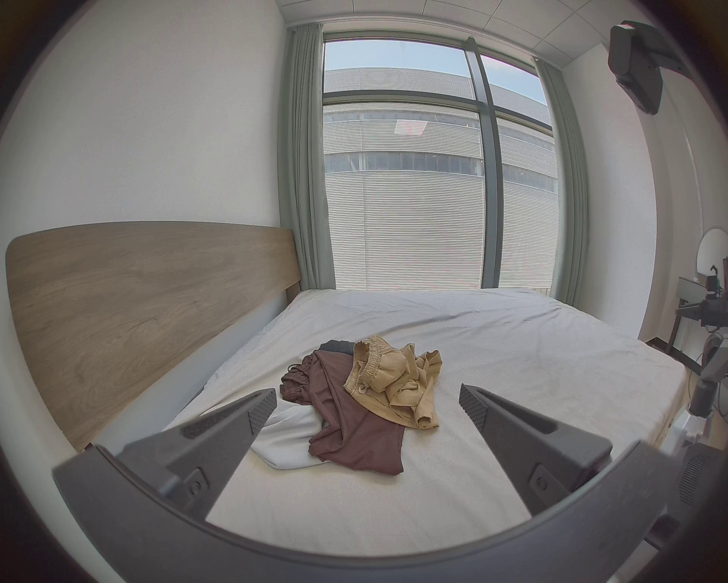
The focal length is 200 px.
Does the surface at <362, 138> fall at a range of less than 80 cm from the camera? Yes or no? no
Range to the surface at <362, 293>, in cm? 139.2
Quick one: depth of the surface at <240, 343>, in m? 0.758
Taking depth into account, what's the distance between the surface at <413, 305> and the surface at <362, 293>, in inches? 15.7
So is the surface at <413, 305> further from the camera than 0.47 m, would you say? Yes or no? yes
